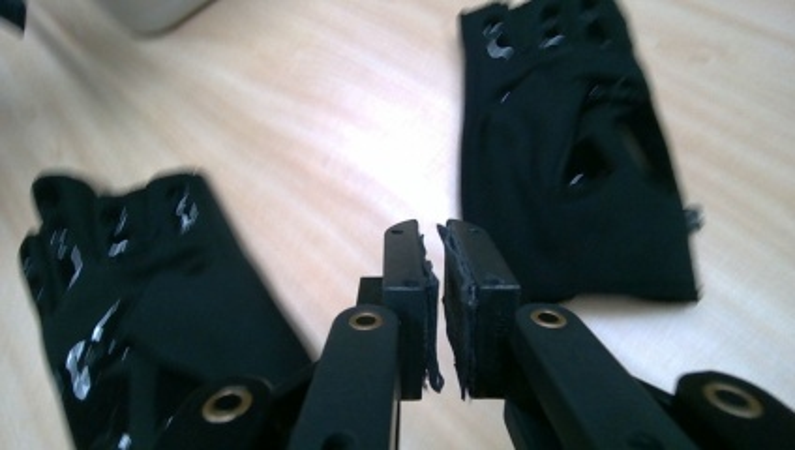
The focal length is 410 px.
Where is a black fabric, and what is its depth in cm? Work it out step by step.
Location: (570, 192)
Edge pixels: (461, 152), (665, 149)
Span in pixels = sqrt((665 - 461)^2 + (152 - 149)^2) = 204 px
Real span: about 9.7 cm
Distance = focal length * real span / span in pixels = 410 * 9.7 / 204 = 19.5 cm
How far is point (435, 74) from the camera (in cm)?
24.3
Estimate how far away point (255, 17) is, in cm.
28.7
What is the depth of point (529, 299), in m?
0.166
